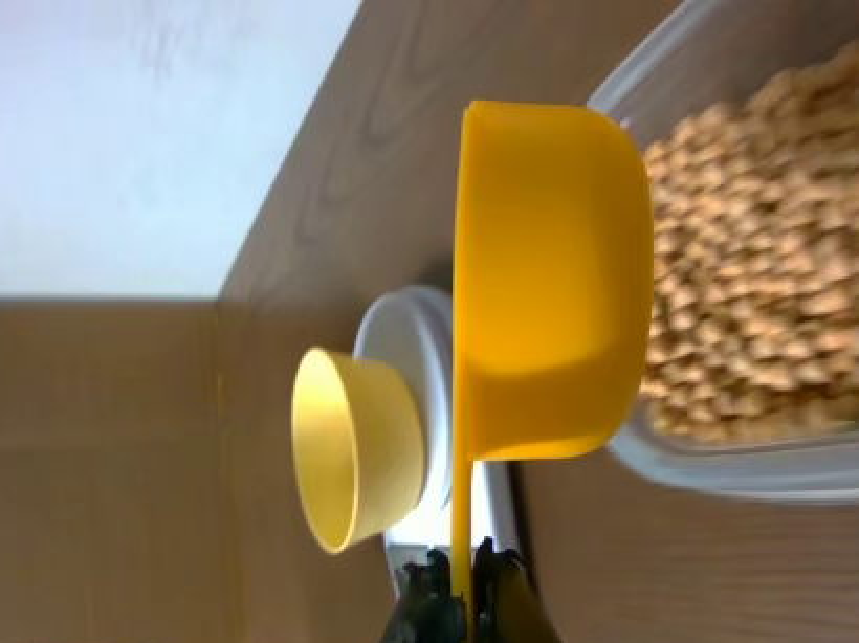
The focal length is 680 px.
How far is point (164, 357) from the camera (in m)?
1.127
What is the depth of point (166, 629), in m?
1.046
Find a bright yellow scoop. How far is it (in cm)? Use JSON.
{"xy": [552, 279], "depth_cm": 9.8}
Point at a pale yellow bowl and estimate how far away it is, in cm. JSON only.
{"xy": [357, 419], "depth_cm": 35.2}
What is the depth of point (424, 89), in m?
0.447
